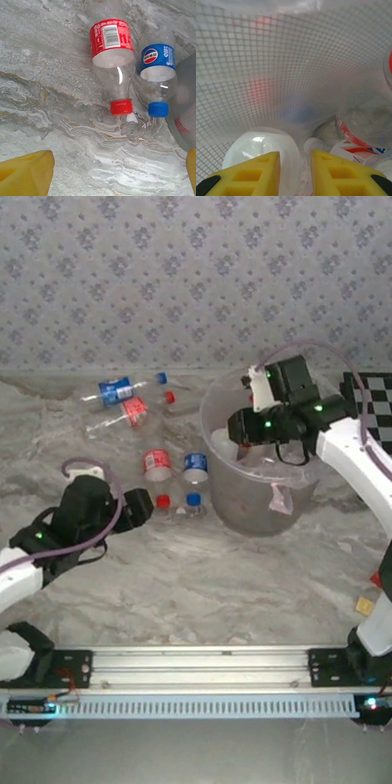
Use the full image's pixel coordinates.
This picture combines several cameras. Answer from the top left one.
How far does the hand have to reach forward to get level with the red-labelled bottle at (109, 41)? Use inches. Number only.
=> 6.0
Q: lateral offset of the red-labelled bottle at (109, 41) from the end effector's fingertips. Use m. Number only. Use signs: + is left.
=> 0.013
